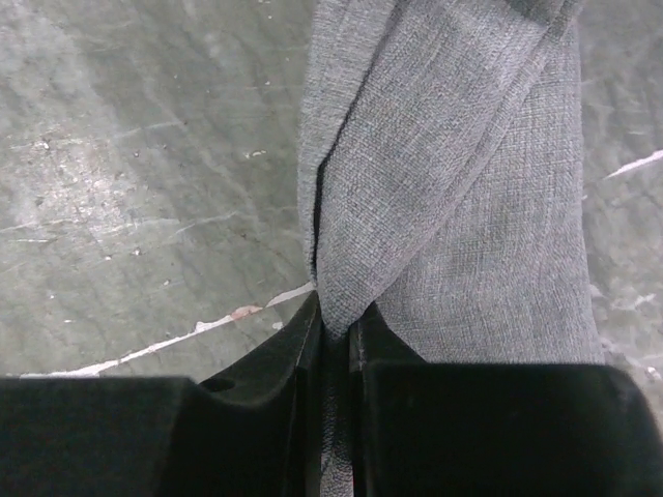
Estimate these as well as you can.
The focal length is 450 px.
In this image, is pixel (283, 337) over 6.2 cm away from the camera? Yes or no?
yes

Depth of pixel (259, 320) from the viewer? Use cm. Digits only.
15.7

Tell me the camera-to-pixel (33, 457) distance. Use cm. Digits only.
3.1

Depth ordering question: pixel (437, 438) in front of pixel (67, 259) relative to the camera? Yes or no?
yes

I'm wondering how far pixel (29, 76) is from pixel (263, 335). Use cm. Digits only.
10.8

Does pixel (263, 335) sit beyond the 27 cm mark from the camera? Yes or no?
no

